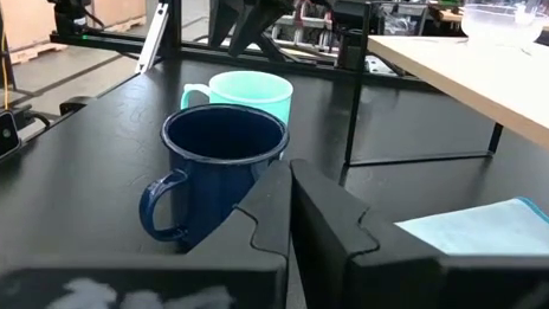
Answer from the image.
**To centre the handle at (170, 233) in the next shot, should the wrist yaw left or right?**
left

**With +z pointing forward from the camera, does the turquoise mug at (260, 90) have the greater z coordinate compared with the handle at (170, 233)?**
yes

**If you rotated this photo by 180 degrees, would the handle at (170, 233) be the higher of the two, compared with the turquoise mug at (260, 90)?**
yes

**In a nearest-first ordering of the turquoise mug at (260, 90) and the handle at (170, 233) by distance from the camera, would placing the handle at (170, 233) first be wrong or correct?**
correct

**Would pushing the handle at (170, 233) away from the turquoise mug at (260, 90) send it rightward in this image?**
no

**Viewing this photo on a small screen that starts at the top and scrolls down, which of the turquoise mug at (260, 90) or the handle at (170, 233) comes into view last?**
the handle

